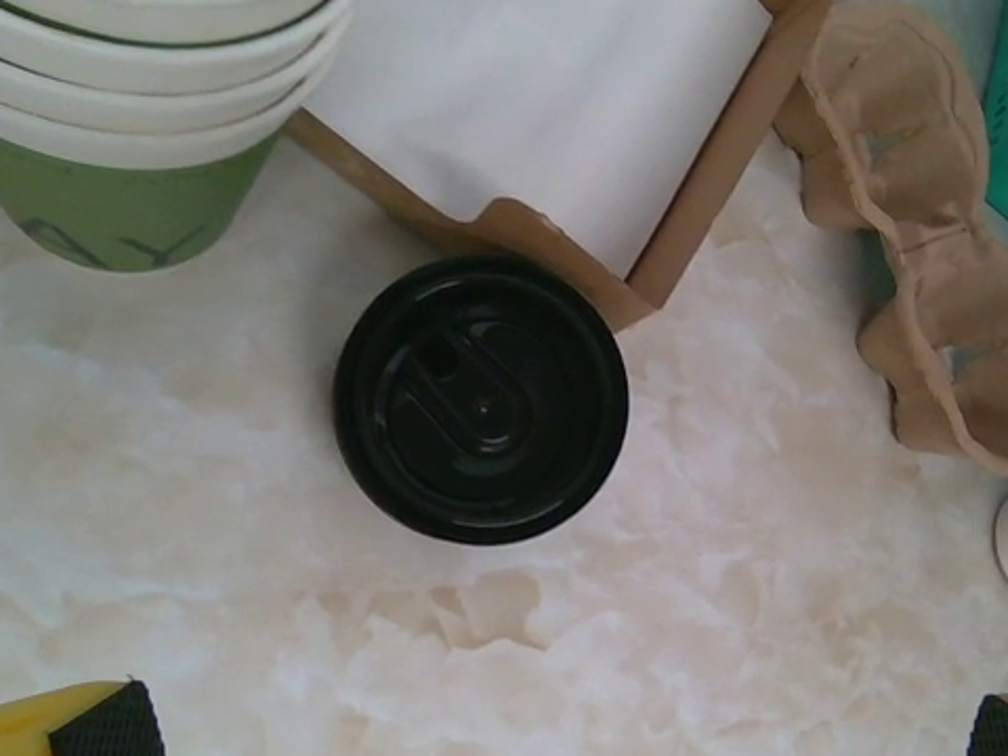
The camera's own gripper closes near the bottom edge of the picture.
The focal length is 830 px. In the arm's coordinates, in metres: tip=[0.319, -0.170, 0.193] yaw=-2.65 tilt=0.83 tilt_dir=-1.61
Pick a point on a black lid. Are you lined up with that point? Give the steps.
Black lid: at (479, 385)
Going straight down, the gripper lands at: (273, 664)
Offset right in the image ≈ 0.053 m
Offset up in the image ≈ 0.088 m
Image right, in the arm's axes = (cos(yaw), sin(yaw)) = (cos(-2.65), sin(-2.65)) = (-0.882, -0.472)
Image up, in the arm's axes = (-sin(yaw), cos(yaw)) = (0.472, -0.882)
Move = offset right × image right + offset up × image up = 0.053 × (-0.882, -0.472) + 0.088 × (0.472, -0.882) = (-0.005, -0.103) m
Target = tip + move = (0.319, -0.170) + (-0.005, -0.103) = (0.314, -0.273) m
Distance to move = √((-0.005)² + (-0.103)²) = 0.103 m
Lined up (within 0.02 m)? 0.103 ≥ 0.02, so no
